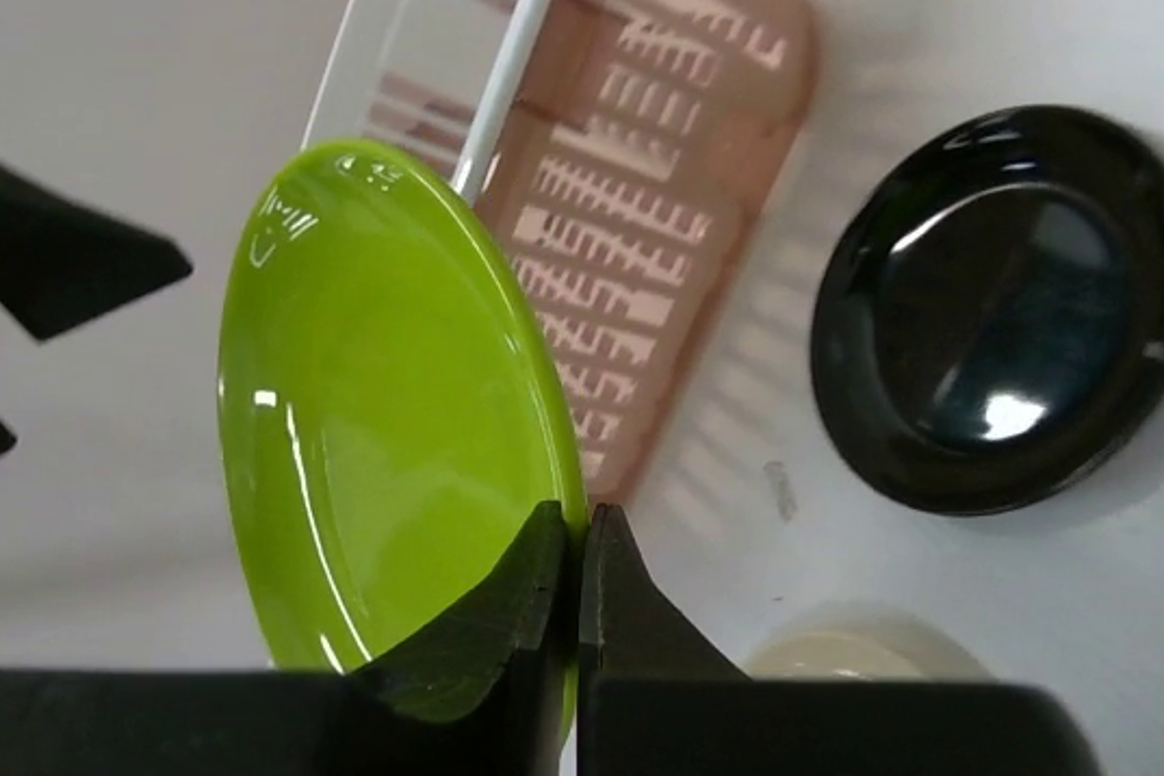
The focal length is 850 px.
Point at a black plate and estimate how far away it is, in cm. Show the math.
Position in the image: (1002, 319)
Edges: (851, 465), (1156, 160)
Span in pixels = √((1156 - 851)² + (465 - 160)²) = 431 px
Real span ≈ 14.4 cm
Depth = focal length · real span / span in pixels = 850 · 14.4 / 431 = 28.4 cm
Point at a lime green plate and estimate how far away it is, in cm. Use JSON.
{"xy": [395, 425], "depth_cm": 20.5}
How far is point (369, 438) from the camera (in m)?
0.21
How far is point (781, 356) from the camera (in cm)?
40.7
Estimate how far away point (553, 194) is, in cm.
35.7
